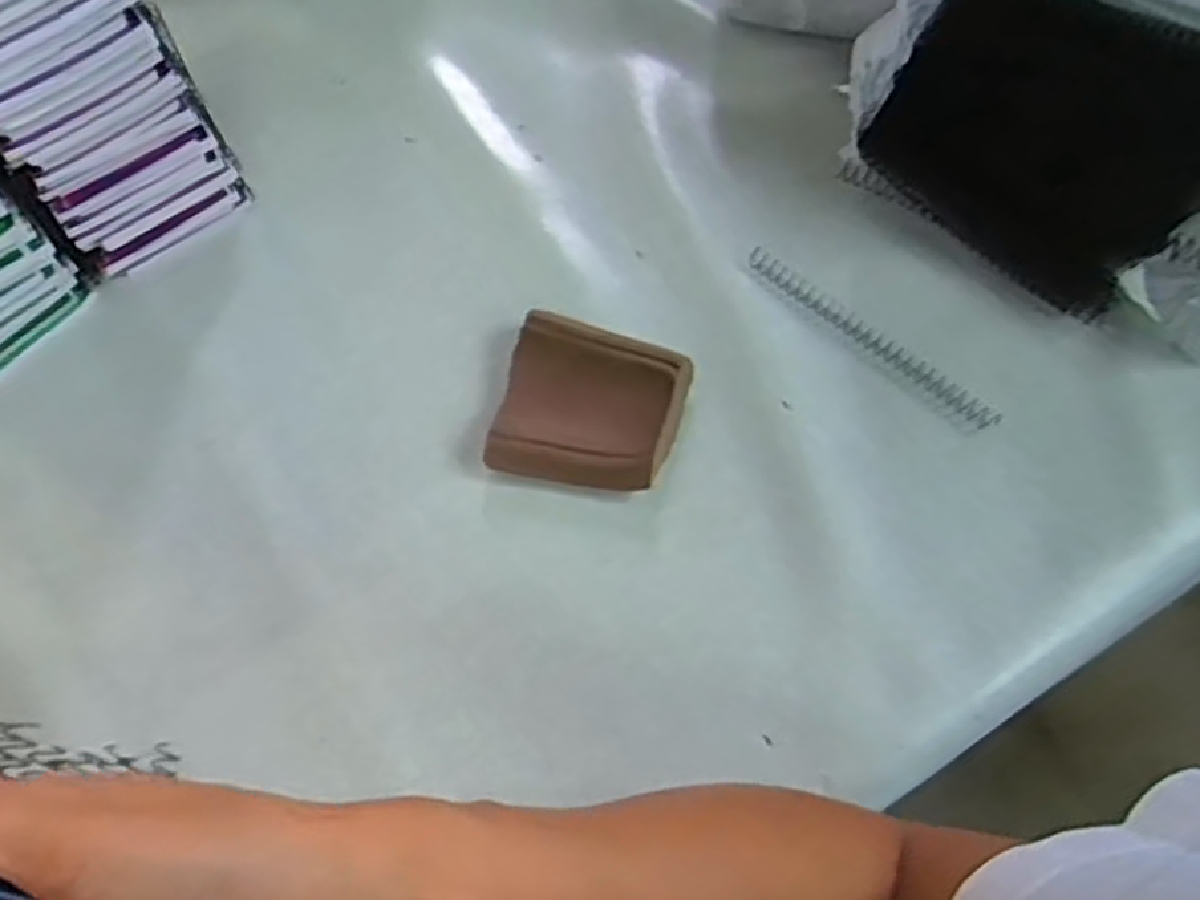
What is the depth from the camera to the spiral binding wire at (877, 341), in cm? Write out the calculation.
Edges: (747, 256), (991, 426)
Actual size across the line of sight ≈ 15.6 cm
Size in the image = √((991 - 747)² + (426 - 256)²) = 297 px
Focal length ≈ 1010 px
Distance = focal length × actual size / size in the image = 1010 × 15.6 / 297 = 53.1 cm
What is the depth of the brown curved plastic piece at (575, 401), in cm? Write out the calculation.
Edges: (507, 382), (677, 435)
Actual size across the line of sight ≈ 9.1 cm
Size in the image = √((677 - 507)² + (435 - 382)²) = 178 px
Distance = focal length × actual size / size in the image = 1010 × 9.1 / 178 = 51.6 cm
